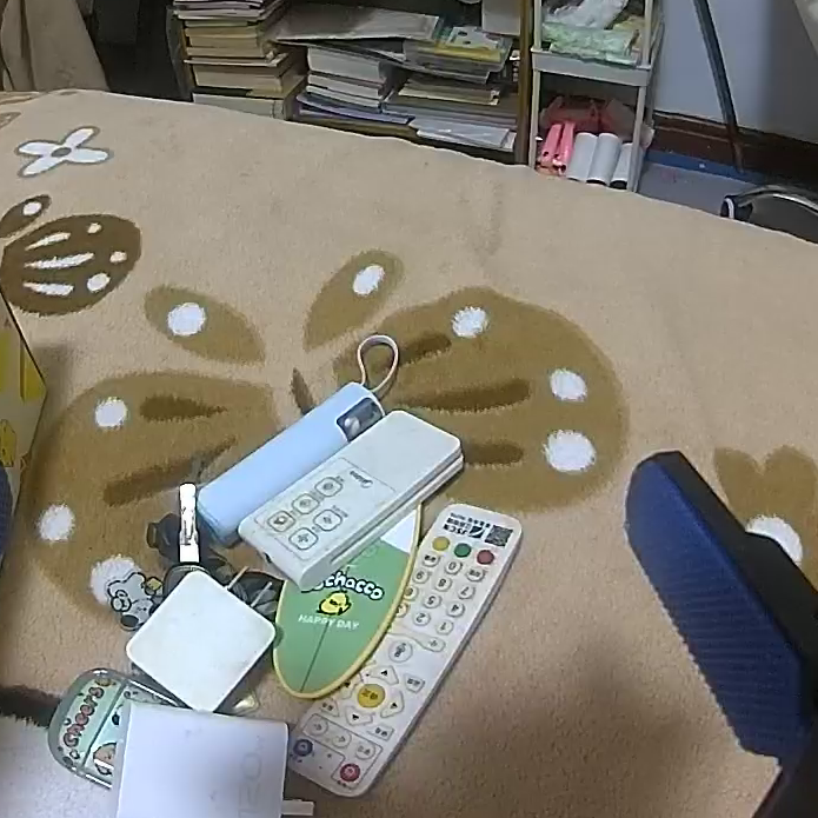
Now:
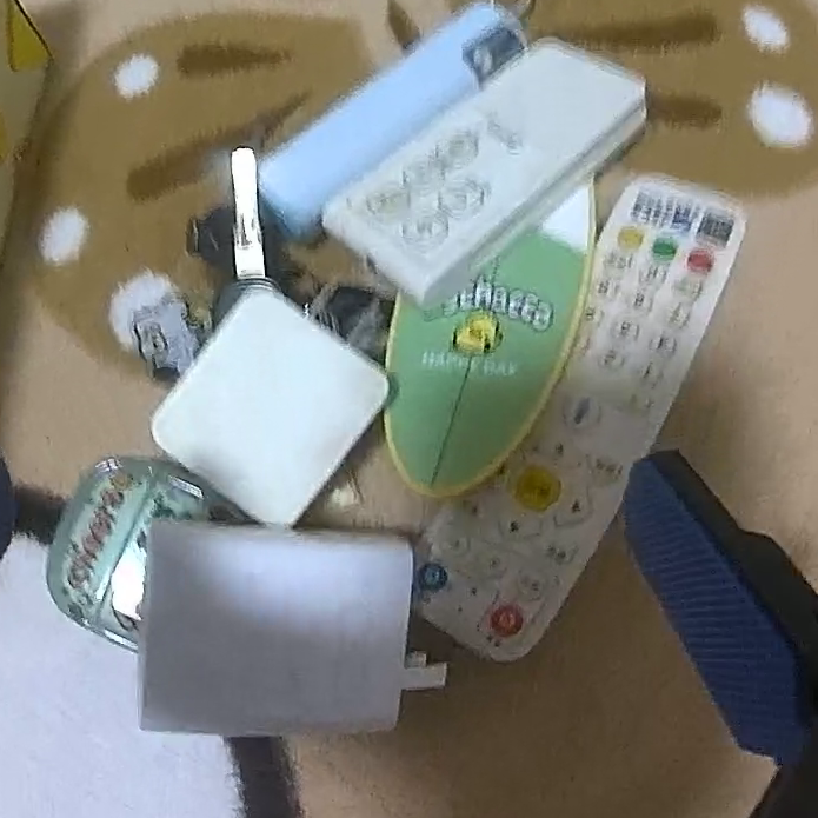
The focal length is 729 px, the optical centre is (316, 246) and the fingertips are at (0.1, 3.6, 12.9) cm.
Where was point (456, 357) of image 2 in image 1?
[320, 617]
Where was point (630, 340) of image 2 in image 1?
[434, 607]
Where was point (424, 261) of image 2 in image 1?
[302, 558]
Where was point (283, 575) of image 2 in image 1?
[207, 733]
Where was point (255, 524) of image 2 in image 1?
[189, 708]
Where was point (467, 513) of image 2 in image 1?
[325, 710]
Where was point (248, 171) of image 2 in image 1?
[190, 495]
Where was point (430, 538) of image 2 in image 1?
[302, 725]
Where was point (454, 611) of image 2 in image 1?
[316, 768]
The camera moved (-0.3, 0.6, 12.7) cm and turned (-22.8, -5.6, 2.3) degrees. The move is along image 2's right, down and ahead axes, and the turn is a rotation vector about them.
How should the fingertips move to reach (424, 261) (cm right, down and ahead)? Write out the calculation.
Match in image 1: (302, 558)
Lens distortion: too large to triangulate
Estimated depth ≈ 20.2 cm
Right of the camera = (x − centre x) × depth ÷ focal length = (424 − 316) × 20.2 ÷ 729 = 3.0 cm
Down from the camera = (y − centre y) × depth ÷ focal length = (261 − 246) × 20.2 ÷ 729 = 0.4 cm
From the fingertips = (right, down, depth) − fingertips = (3.0, 0.4, 20.2) − (0.1, 3.6, 12.9) = (2.9, -3.2, 7.3) cm
Between the fingers? no
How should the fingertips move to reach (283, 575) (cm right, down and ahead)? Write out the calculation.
Match in image 1: (207, 733)
Lens distortion: too large to triangulate
Estimated depth ≈ 15.4 cm
Right of the camera ≈ -0.8 cm
Down from the camera ≈ 7.5 cm
From the fingertips = (right, down, depth) − fingertips = (-0.8, 7.5, 15.4) − (0.1, 3.6, 12.9) = (-0.9, 3.9, 2.5) cm
Between the fingers? no
